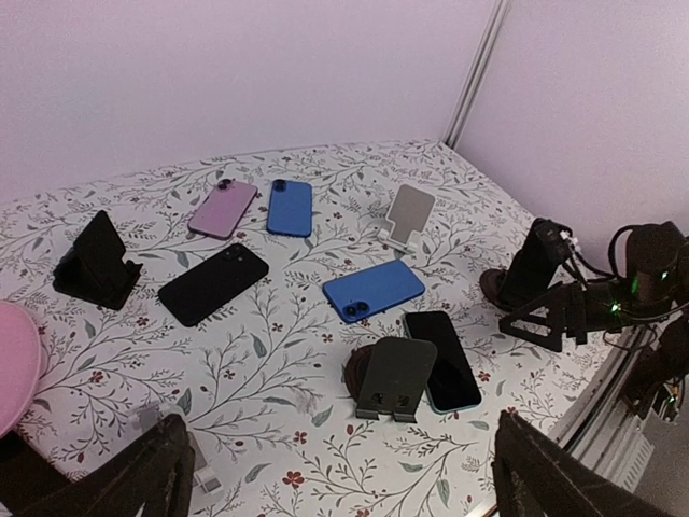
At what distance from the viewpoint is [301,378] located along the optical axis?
395 mm

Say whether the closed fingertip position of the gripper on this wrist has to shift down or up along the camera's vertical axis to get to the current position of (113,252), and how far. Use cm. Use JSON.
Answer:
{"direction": "up", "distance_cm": 5.2}

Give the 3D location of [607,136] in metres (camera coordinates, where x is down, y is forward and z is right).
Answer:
(-0.259, 0.640, 0.591)

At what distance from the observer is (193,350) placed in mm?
386

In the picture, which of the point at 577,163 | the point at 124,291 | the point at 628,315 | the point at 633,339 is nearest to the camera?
the point at 628,315

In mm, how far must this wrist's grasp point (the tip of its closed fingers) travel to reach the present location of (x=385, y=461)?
301

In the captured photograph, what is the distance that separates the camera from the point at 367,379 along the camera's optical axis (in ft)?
1.19

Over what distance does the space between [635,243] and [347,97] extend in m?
0.64

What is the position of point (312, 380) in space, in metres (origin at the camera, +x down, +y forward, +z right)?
(0.143, 0.395, -0.032)

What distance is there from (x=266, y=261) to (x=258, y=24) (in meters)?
0.41

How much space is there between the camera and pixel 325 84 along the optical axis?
699 millimetres

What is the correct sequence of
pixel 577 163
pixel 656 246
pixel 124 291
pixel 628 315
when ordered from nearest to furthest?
1. pixel 656 246
2. pixel 628 315
3. pixel 124 291
4. pixel 577 163

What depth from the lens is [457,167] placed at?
88.8cm

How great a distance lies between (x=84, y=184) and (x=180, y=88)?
0.24 m

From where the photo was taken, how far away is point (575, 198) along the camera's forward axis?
74.8 cm

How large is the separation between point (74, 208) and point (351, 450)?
549 millimetres

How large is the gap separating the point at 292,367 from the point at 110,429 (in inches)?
8.44

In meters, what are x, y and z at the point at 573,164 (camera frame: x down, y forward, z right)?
(-0.209, 0.731, 0.545)

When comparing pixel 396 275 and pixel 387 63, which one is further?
pixel 387 63

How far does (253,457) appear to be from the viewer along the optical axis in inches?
12.47

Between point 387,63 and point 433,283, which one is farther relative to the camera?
point 387,63

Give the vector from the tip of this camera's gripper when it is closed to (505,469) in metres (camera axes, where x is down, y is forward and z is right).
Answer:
(0.008, -0.011, 0.045)

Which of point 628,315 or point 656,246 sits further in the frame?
point 628,315

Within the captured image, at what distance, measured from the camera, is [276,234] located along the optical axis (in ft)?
1.82

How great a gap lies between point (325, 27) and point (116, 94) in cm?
39.4

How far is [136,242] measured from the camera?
1.569 ft

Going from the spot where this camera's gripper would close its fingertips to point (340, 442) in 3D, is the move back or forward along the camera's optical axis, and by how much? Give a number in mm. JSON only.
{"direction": "forward", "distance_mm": 255}
